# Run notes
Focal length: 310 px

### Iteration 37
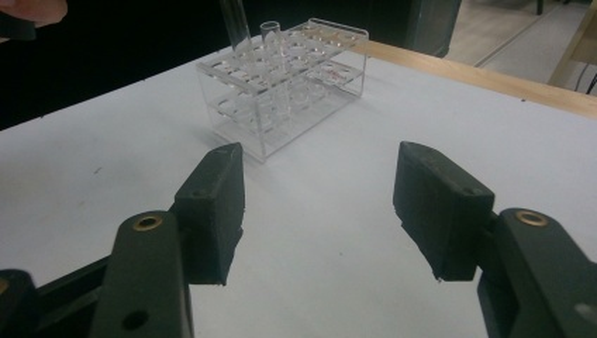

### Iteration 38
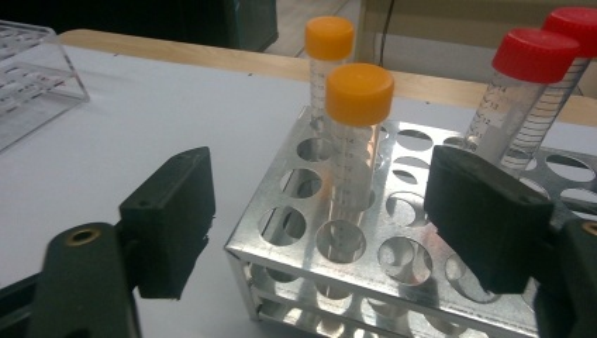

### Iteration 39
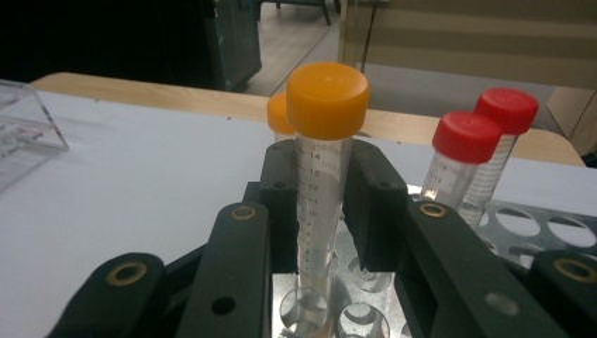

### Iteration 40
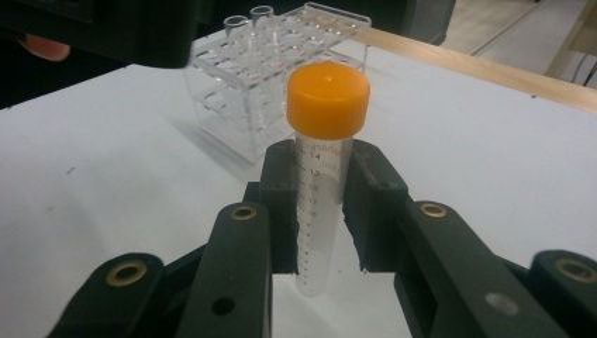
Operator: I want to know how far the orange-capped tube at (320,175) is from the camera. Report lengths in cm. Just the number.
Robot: 7.9
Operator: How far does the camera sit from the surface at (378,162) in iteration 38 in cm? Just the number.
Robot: 14.5
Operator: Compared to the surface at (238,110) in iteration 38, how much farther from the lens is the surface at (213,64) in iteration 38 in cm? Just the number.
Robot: 12.3
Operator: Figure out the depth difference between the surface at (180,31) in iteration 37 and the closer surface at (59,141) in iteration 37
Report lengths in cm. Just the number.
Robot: 34.5
